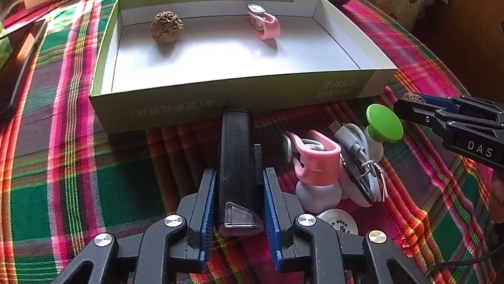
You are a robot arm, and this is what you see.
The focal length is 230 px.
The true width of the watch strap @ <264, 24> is 2.4 cm.
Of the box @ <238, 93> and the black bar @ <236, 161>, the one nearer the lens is the black bar.
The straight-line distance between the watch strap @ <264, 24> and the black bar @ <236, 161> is 15.2 cm.
